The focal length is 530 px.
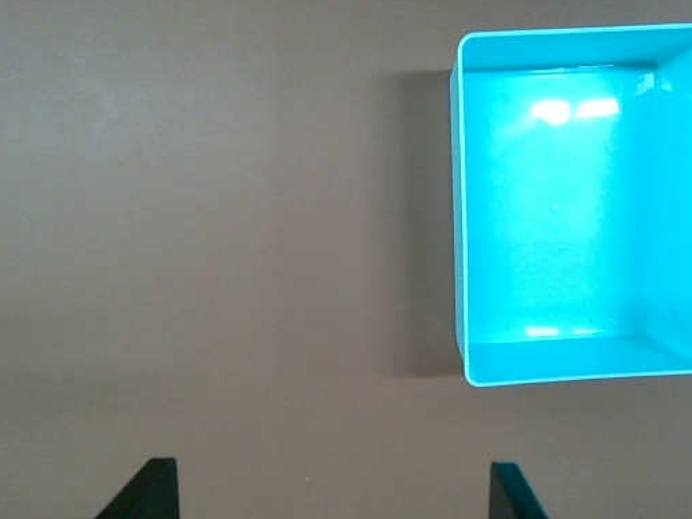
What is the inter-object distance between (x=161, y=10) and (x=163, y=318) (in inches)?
12.86

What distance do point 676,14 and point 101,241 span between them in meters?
0.67

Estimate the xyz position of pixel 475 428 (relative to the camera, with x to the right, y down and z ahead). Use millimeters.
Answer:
(154, 202, 619)

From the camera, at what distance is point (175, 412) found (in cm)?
62.5

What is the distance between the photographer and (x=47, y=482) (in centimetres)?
64.1

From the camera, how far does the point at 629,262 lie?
0.59 m

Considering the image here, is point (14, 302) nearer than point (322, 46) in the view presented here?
No

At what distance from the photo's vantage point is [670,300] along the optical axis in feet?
1.81

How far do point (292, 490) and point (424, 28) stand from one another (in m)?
0.55

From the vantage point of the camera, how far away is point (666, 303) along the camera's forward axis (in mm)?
560

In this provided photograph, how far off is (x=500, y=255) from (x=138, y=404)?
1.477 feet

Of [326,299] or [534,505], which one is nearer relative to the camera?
[534,505]

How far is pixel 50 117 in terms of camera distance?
1.911 ft

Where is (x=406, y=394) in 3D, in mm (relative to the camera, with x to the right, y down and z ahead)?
(71, 158, 615)

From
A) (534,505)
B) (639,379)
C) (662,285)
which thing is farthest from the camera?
(639,379)

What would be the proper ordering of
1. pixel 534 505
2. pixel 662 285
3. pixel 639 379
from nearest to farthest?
1. pixel 534 505
2. pixel 662 285
3. pixel 639 379

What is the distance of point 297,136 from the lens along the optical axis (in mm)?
578

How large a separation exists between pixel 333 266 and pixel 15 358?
0.38m

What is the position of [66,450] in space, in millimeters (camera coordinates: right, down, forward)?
(-330, 226, 635)

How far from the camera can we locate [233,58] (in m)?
0.57

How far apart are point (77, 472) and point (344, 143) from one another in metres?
0.50

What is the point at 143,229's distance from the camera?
0.60m

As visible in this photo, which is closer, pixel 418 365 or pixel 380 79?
pixel 380 79
